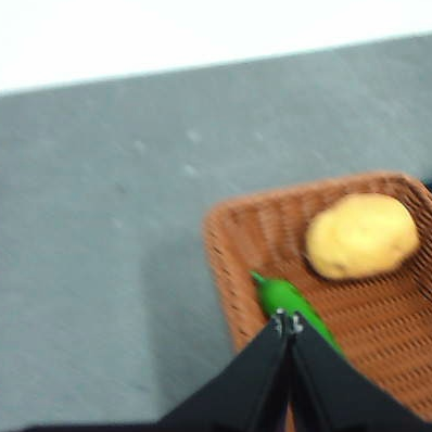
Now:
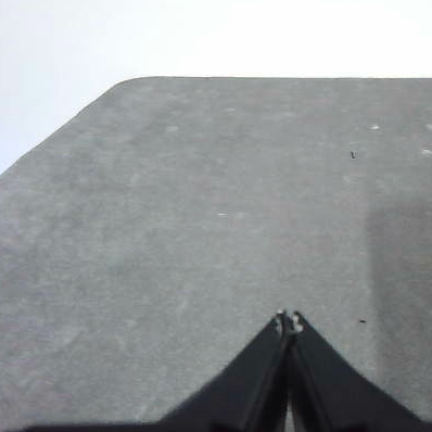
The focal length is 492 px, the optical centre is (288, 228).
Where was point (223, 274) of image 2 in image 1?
[4, 376]
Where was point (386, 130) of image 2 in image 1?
[151, 148]
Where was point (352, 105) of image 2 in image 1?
[114, 119]
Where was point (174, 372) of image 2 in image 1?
out of view
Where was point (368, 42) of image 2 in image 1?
[116, 42]
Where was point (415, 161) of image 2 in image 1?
[179, 184]
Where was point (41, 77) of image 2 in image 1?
out of view
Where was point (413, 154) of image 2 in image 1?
[177, 176]
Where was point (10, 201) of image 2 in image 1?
out of view
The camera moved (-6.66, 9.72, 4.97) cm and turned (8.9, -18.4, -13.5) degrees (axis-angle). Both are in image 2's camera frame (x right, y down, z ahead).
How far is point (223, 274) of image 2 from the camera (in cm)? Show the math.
Match in image 1: (4, 376)
Lens distortion: small
Corrected for the turn = (4, 376) rotated by (-8.9, 18.4, 13.5) degrees = (146, 390)
Shift in y = 390 - 274 = 116 px
Pixels from centre = 390 - 228 = 162 px
Depth = (focal length * move down - pixels from centre * move ahead) / shift = (492 * 9.72 - 162 * 4.97) / 116 = (4782.24 - 805.14) / 116 = 3977.1 / 116 = 34.3 cm
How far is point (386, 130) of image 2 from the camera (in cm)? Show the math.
Match in image 1: (151, 148)
Lens distortion: small
Corrected for the turn = (151, 148) rotated by (-8.9, 18.4, 13.5) degrees = (325, 216)
Shift in y = 216 - 130 = 86 px
Pixels from centre = 216 - 228 = -12 px
Depth = (focal length * move down - pixels from centre * move ahead) / shift = (492 * 9.72 - (-12) * 4.97) / 86 = (4782.24 - (-59.64)) / 86 = 4841.88 / 86 = 56.3 cm
